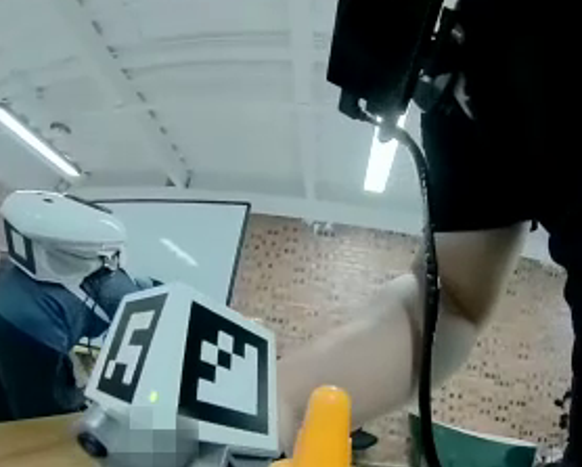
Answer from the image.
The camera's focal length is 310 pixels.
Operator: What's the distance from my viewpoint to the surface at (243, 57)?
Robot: 2.38 m
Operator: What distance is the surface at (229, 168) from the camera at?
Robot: 3.79 m
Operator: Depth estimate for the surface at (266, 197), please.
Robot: 3.85 m
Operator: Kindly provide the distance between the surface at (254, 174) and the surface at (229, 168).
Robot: 0.30 m
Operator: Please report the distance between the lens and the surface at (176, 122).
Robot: 3.18 m
